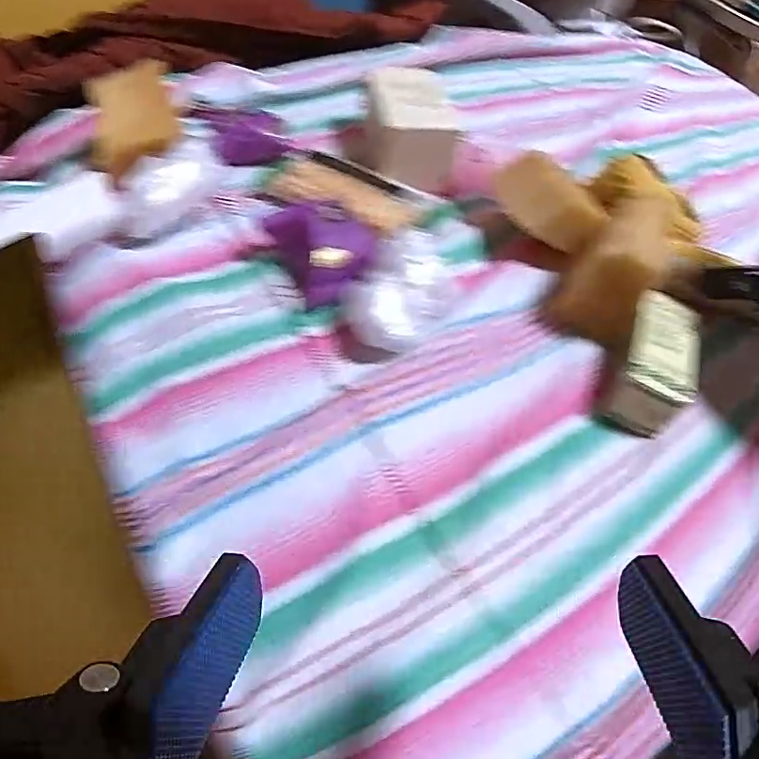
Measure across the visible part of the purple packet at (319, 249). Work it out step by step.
Physical size: about 4.6 cm
Opposite edges: (286, 268), (365, 225)
Size in the image = sqrt((365 - 286)^2 + (268 - 225)^2) = 90 px
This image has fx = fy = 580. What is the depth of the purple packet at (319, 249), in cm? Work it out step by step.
Distance from the camera = focal length * physical size / size in the image = 580 * 4.6 / 90 = 29.6 cm
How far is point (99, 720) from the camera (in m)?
0.062
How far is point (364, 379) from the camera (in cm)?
25.8
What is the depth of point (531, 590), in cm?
21.4
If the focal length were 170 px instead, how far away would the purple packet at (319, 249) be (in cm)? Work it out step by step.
Distance from the camera = focal length * physical size / size in the image = 170 * 4.6 / 90 = 8.7 cm
